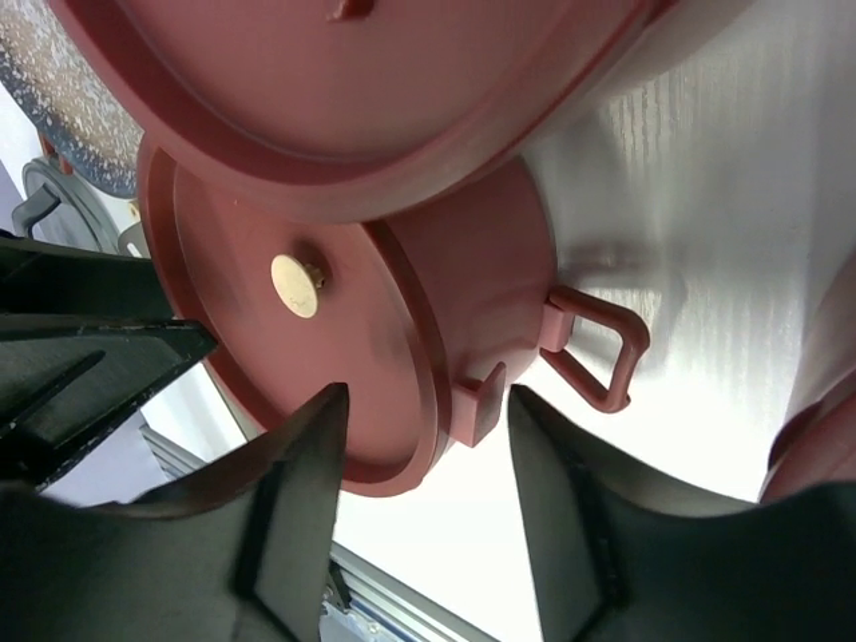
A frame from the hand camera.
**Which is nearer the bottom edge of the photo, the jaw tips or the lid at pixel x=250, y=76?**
The jaw tips are nearer the bottom of the photo than the lid at pixel x=250, y=76.

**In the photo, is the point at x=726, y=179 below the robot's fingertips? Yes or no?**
No.

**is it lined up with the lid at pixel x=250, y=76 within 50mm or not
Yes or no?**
no

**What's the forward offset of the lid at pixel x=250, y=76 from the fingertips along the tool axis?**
The gripper's remaining advance to be level with the lid at pixel x=250, y=76 is 0.052m.

